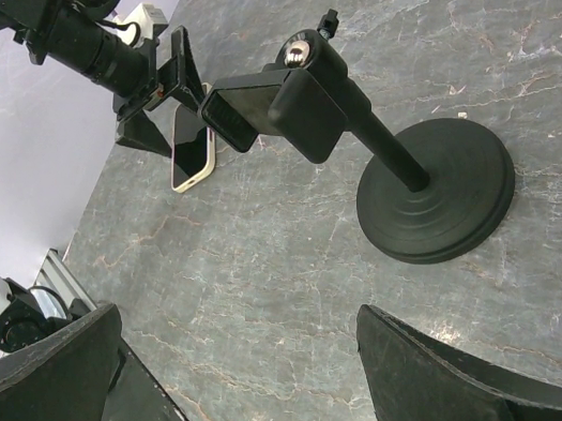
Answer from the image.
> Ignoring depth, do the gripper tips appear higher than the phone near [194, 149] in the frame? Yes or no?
No.
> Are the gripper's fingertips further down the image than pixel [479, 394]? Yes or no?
No.
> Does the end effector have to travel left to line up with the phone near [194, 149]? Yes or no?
Yes.
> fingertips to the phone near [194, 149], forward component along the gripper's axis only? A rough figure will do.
38 centimeters more.
